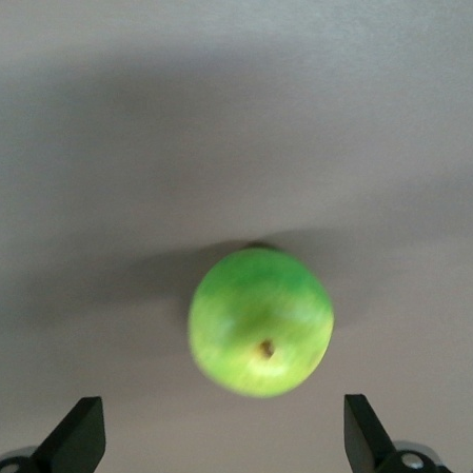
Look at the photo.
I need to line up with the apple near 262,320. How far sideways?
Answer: Right: 1.7 centimeters
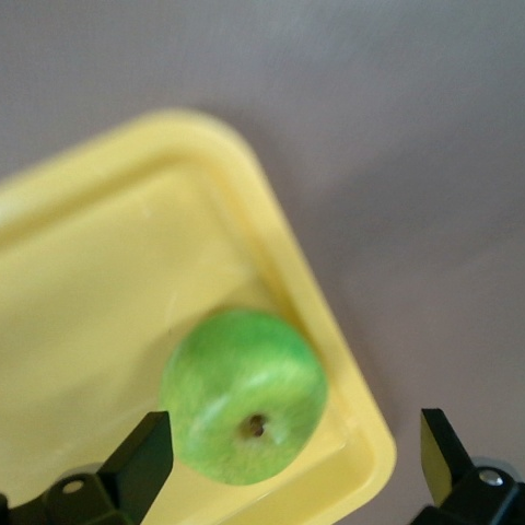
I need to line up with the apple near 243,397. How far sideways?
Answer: Left: 2.3 centimeters
